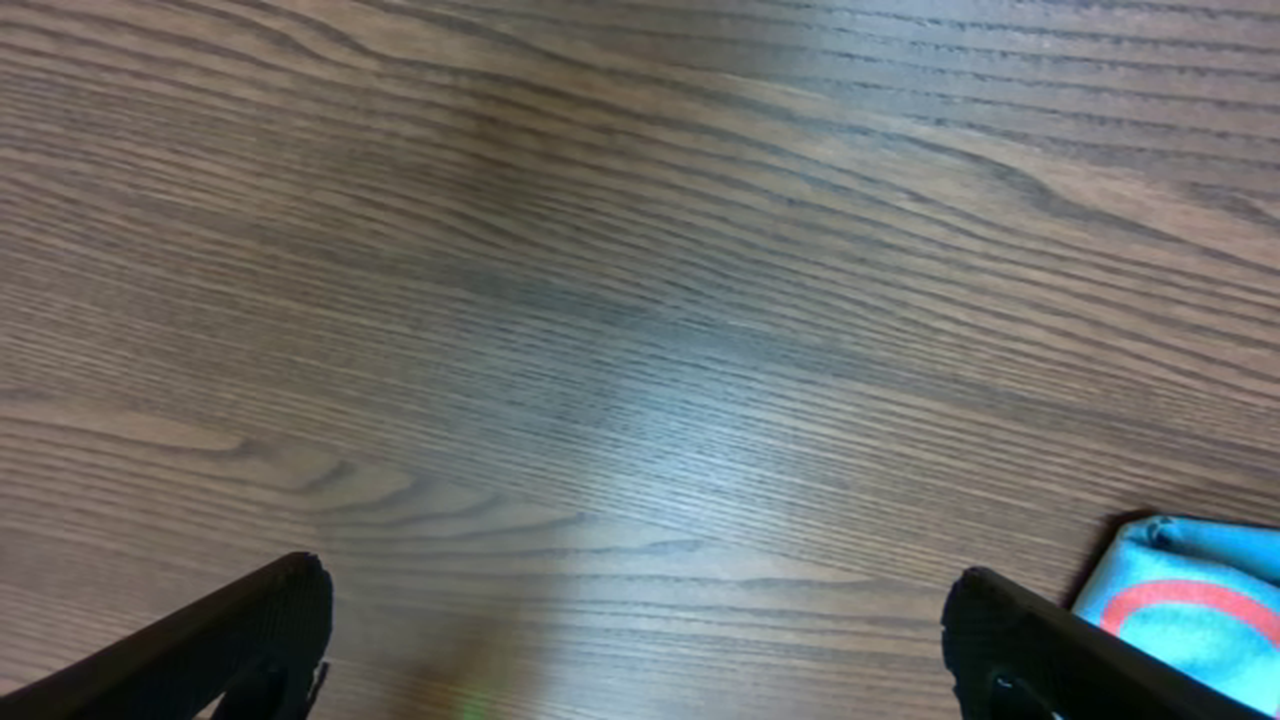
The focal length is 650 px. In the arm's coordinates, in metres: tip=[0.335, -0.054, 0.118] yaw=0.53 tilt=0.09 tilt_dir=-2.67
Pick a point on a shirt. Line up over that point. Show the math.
Shirt: pixel (1199, 587)
Where the gripper would land: (673, 295)
Error right in the picture ≈ 0.192 m
Error up in the picture ≈ -0.101 m
Picture right, in the arm's axes = (cos(yaw), sin(yaw)) = (cos(0.53), sin(0.53)) = (0.863, 0.506)
Picture up, in the arm's axes = (-sin(yaw), cos(yaw)) = (-0.506, 0.863)
Move = error right * picture right + error up * picture up = 0.192 * (0.863, 0.506) + (-0.101) * (-0.506, 0.863) = (0.217, 0.010) m
Target = tip + move = (0.335, -0.054) + (0.217, 0.010) = (0.552, -0.044) m
Length of the move = sqrt(0.217^2 + 0.010^2) = 0.217 m
Lined up already (within 0.02 m)? 0.217 >= 0.02, so no
